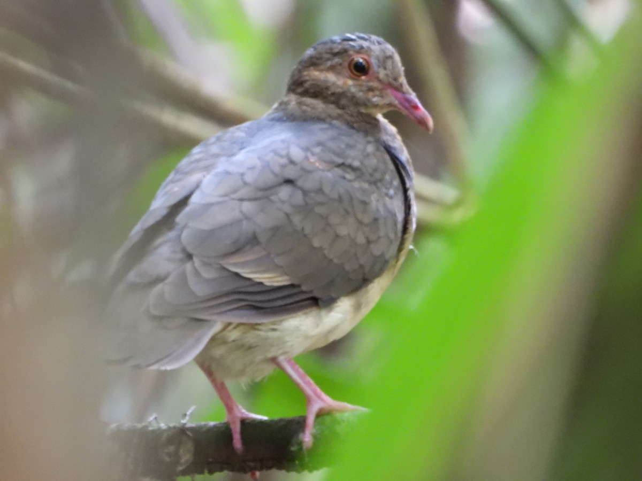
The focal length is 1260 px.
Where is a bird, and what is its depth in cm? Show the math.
Pixel: (274, 232)
Opposite edges: (171, 366), (399, 59)
Span in pixels = √((399 - 171)² + (366 - 59)²) = 382 px
Physical span ≈ 18.5 cm
Distance = focal length · physical span / span in pixels = 1260 · 18.5 / 382 = 61.0 cm
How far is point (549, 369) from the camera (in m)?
0.304
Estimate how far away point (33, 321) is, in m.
0.307
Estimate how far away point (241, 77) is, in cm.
85.6
